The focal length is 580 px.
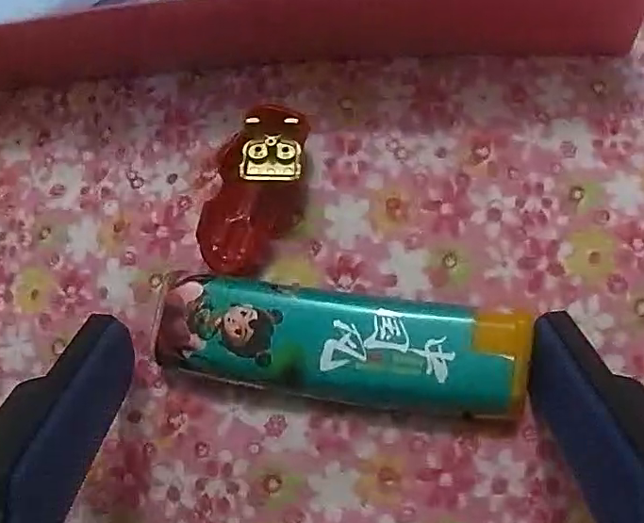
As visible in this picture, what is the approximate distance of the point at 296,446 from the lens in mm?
120

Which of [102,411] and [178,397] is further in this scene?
[178,397]

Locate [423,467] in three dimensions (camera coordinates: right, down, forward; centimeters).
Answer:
(2.1, 4.4, 11.5)

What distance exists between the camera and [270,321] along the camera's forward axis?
0.12 meters

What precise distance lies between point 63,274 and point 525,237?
0.11 meters

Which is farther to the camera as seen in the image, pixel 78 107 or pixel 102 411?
pixel 78 107

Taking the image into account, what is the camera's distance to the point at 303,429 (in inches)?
4.74

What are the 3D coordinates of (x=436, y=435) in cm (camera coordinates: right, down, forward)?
(2.3, 3.7, 11.6)

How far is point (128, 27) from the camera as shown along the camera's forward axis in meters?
0.13

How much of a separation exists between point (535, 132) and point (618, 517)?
0.10 meters

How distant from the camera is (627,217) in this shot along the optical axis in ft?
0.41

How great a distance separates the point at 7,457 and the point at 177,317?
0.05 meters

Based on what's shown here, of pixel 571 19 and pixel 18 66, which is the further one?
pixel 18 66

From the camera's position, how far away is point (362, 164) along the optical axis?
0.455ft

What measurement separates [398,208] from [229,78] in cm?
6.1

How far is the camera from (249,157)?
12.8 cm

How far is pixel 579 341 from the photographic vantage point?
100 mm
